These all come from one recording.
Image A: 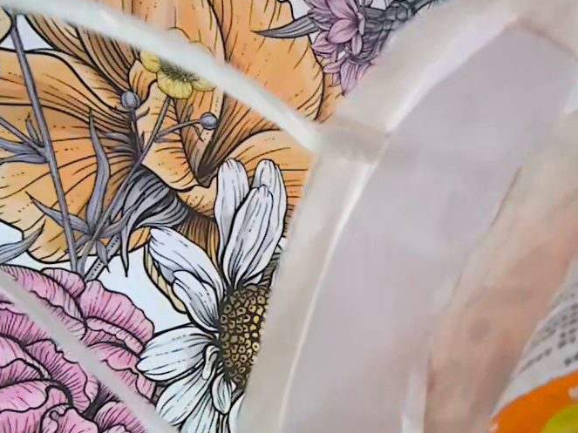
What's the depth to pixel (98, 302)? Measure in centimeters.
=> 58.9 centimeters
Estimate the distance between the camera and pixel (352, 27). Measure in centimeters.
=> 68.0 centimeters
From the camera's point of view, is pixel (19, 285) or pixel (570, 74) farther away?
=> Pixel (19, 285)
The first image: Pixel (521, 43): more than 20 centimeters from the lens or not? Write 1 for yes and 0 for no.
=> 0
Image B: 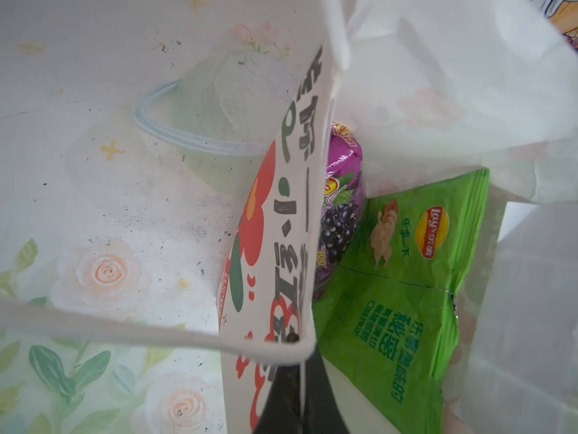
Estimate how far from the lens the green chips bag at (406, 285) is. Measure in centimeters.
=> 16.5 centimeters
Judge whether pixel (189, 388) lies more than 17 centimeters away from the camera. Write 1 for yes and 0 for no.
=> 1
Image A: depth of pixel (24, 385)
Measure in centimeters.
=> 57.0 centimeters
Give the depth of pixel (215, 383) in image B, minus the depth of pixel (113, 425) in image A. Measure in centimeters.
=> -27.3 centimeters
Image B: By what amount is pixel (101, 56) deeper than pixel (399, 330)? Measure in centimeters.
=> 15.0 centimeters
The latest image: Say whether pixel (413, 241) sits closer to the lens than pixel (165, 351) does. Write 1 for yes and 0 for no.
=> 1
